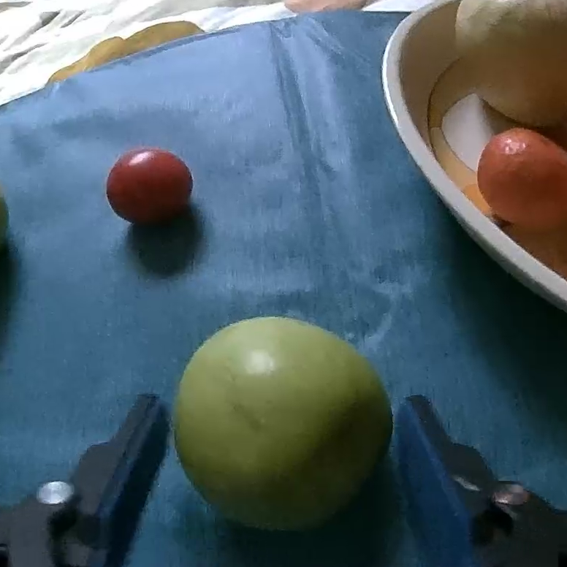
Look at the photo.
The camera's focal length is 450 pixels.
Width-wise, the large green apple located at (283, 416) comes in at 49 mm.
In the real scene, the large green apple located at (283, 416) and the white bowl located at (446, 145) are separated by 131 mm, point to point.
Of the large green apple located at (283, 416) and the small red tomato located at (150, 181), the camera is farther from the small red tomato.
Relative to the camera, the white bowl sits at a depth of 164 mm.
